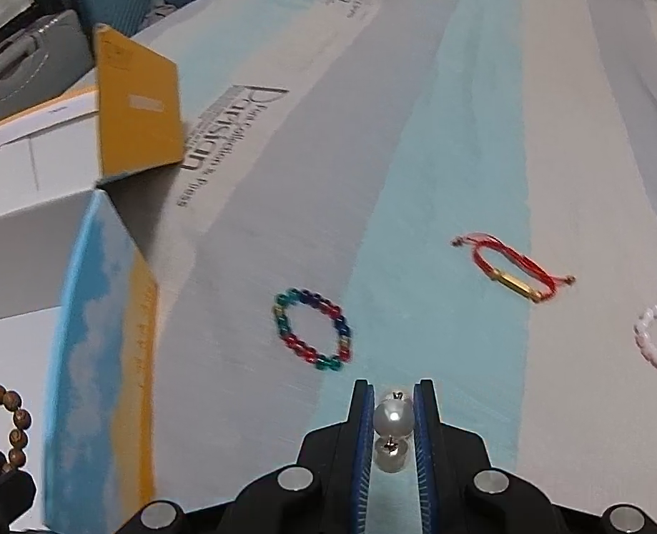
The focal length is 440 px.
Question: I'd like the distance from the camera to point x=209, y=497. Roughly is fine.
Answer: 10 in

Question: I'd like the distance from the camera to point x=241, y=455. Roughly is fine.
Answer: 11 in

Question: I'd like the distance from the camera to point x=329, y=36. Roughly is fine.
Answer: 28 in

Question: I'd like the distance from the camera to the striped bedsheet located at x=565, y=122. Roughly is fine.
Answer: 19 in

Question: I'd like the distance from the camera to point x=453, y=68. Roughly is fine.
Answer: 23 in

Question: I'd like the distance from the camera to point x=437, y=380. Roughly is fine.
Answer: 12 in

